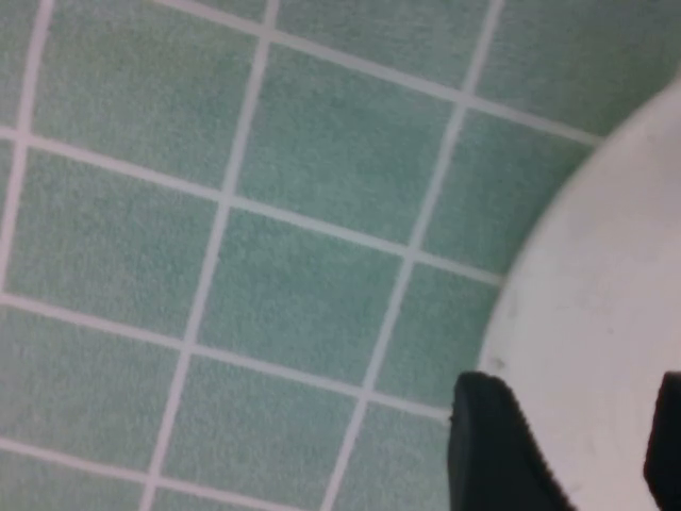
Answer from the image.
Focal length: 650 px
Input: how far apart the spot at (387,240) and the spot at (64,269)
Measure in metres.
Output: 0.08 meters
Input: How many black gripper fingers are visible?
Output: Two.
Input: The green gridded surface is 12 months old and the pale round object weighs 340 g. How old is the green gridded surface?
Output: The green gridded surface is 12 months old.
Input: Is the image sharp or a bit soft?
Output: The image looks a bit soft and slightly blurry.
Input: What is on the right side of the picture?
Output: It is a pale, round-edged object that looks like a plate, partly out of view.
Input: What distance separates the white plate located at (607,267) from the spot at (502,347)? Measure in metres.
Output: 0.03 meters
